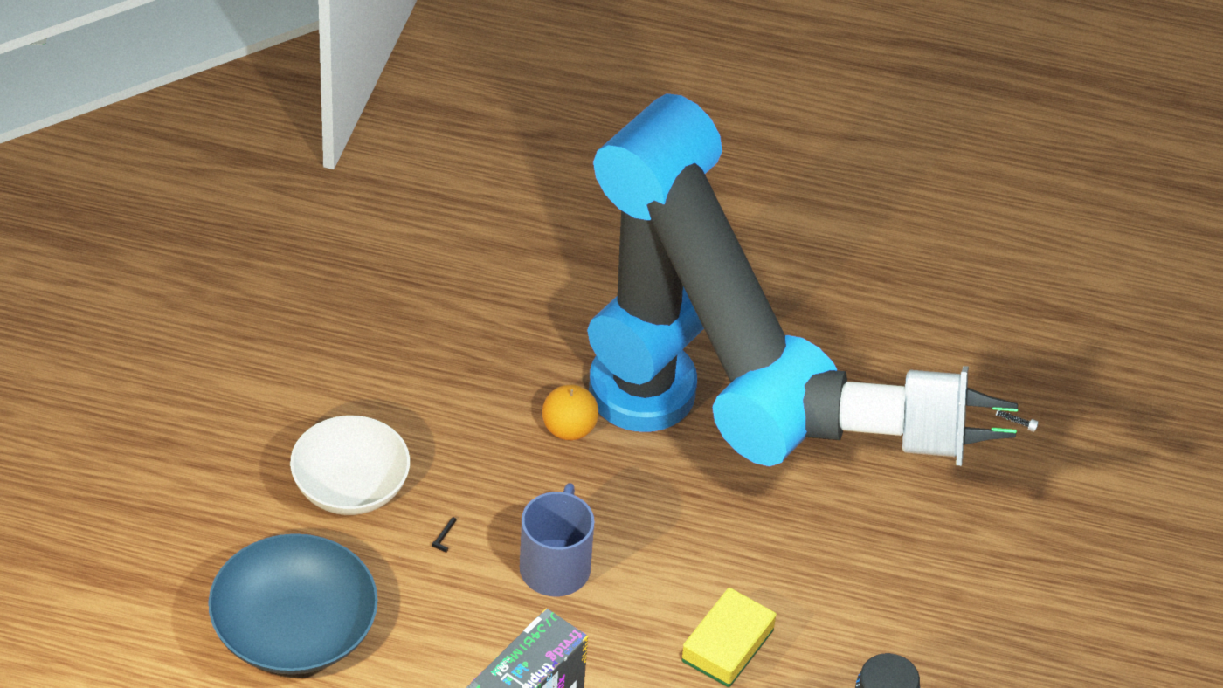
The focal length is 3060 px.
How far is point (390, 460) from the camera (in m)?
3.573
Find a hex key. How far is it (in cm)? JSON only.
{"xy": [443, 534], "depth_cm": 352.1}
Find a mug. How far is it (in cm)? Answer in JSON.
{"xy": [556, 543], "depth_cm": 352.3}
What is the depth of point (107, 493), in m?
3.543
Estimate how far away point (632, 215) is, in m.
3.385
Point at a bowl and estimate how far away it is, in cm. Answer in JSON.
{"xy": [349, 464], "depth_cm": 358.3}
